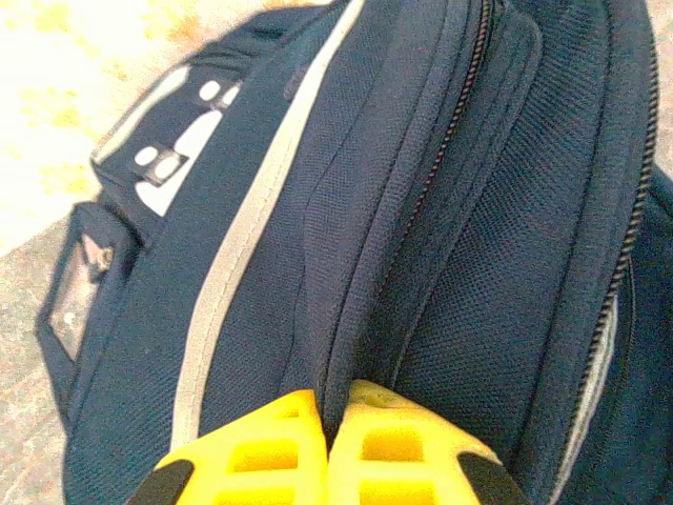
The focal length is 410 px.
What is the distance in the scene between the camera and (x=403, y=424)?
71 mm

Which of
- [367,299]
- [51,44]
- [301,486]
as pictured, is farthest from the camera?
[51,44]

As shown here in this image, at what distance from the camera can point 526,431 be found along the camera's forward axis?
7.7 cm

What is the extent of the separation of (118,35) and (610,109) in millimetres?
373

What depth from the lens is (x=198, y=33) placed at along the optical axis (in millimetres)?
352

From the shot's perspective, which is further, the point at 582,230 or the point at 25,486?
the point at 25,486

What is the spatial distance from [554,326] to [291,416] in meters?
0.053

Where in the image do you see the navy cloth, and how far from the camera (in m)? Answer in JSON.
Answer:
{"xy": [442, 274], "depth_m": 0.088}

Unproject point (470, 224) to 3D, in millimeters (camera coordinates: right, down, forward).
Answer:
(30, -6, 88)

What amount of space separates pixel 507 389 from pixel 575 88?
65 mm

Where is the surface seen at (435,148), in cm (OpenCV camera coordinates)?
(2.1, -2.1, 8.4)

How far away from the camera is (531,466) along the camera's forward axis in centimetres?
7.6

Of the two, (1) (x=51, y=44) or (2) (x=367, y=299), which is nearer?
(2) (x=367, y=299)

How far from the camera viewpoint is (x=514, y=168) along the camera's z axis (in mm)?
88

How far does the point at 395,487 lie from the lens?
59mm

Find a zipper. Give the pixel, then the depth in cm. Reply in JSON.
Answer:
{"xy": [456, 115], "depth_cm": 8.5}

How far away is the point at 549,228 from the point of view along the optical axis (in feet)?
0.273

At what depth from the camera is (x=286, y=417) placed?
7.6cm

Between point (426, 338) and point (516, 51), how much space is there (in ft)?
0.217
